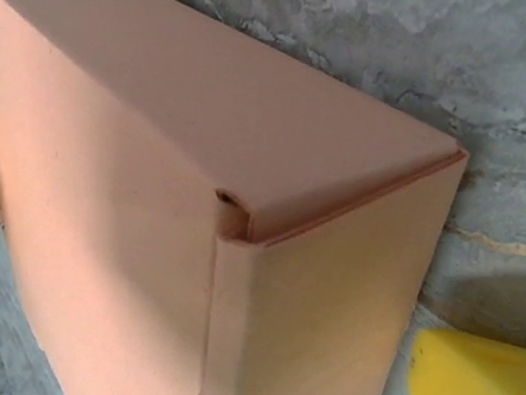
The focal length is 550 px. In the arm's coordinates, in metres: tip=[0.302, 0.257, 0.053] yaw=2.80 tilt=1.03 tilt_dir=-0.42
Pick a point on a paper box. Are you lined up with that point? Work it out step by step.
Paper box: pixel (224, 217)
Going straight down, the gripper lands at: (197, 360)
Offset right in the image ~ 0.016 m
Offset up in the image ~ 0.036 m
Image right, in the arm's axes = (cos(yaw), sin(yaw)) = (cos(2.80), sin(2.80)) = (-0.942, 0.335)
Image up, in the arm's axes = (-sin(yaw), cos(yaw)) = (-0.335, -0.942)
Move = offset right * image right + offset up * image up = 0.016 * (-0.942, 0.335) + 0.036 * (-0.335, -0.942) = (-0.027, -0.029) m
Goal = tip + move = (0.302, 0.257) + (-0.027, -0.029) = (0.275, 0.228) m
Length of the move = sqrt((-0.027)**2 + (-0.029)**2) = 0.040 m
Lined up (within 0.02 m)? 0.040 >= 0.02, so no
